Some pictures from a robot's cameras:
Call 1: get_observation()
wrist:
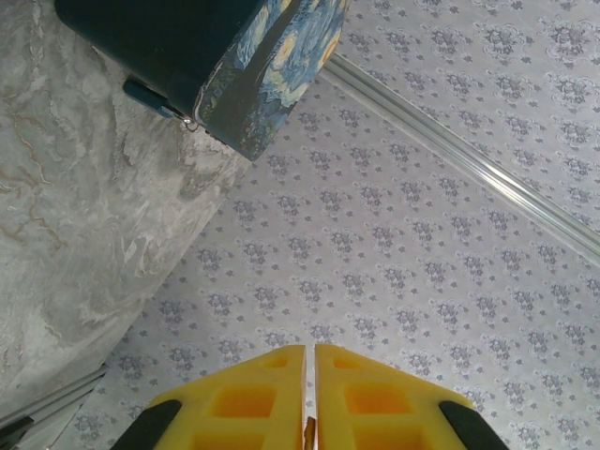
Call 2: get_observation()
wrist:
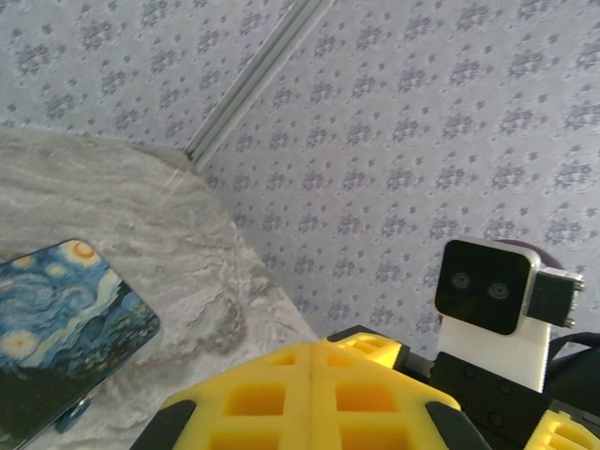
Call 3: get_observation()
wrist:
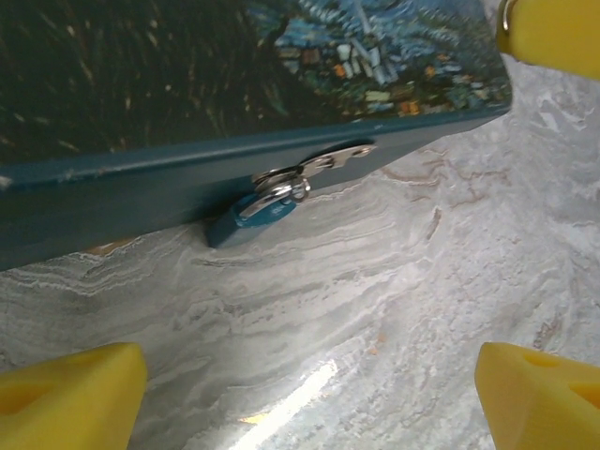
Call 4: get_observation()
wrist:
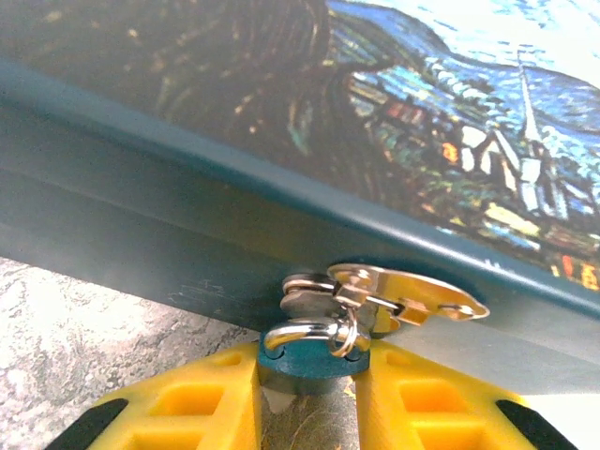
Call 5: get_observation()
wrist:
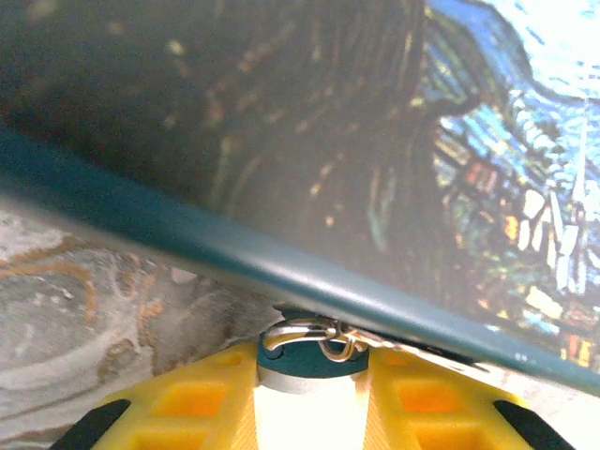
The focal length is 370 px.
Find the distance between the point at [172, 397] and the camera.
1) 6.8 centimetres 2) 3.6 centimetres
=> 1)
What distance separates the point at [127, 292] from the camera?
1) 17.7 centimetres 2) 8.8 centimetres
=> 2)
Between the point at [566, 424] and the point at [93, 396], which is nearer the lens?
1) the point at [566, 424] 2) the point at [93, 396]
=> 2)
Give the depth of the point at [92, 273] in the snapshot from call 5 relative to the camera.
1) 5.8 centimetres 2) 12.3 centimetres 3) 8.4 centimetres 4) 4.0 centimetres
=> 3)
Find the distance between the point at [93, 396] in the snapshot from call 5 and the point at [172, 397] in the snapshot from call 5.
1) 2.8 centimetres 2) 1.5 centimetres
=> 1)
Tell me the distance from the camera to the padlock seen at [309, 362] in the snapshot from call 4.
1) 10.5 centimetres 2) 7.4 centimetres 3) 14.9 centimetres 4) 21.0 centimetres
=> 2)
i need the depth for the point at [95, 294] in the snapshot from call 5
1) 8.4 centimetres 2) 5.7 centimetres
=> 1)
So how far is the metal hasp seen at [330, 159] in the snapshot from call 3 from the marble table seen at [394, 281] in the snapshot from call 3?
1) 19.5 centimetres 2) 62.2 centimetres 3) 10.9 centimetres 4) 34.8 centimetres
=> 3)
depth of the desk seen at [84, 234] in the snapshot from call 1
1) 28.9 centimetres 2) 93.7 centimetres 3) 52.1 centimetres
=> 1)
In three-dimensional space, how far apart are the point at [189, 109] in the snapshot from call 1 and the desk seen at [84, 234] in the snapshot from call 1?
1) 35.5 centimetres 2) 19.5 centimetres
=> 2)
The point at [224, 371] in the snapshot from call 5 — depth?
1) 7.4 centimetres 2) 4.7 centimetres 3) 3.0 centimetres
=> 1)
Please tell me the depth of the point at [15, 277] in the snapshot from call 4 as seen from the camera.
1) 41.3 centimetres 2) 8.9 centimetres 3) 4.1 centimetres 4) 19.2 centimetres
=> 2)
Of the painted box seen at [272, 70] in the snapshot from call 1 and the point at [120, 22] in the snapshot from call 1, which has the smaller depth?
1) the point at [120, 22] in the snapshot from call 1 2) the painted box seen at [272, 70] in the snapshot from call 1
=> 1)
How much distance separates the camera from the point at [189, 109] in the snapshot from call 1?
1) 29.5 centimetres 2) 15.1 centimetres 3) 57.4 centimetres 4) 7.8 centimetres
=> 2)
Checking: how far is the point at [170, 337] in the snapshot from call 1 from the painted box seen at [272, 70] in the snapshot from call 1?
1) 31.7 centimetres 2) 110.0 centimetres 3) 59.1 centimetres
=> 3)
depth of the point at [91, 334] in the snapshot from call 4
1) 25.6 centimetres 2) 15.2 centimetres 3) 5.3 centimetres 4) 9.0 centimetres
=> 4)
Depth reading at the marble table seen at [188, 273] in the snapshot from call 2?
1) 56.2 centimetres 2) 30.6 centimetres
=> 1)
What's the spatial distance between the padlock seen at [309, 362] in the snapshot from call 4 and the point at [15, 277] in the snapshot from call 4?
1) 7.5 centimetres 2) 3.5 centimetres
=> 1)
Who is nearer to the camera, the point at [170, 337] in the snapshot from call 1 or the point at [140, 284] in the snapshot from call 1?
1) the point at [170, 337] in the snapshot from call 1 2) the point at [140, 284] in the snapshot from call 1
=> 2)
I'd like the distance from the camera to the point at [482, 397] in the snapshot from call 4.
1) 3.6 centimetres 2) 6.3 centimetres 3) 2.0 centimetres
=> 2)
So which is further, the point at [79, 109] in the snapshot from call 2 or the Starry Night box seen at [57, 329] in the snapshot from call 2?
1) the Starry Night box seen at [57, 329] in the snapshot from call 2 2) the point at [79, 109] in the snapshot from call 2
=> 2)
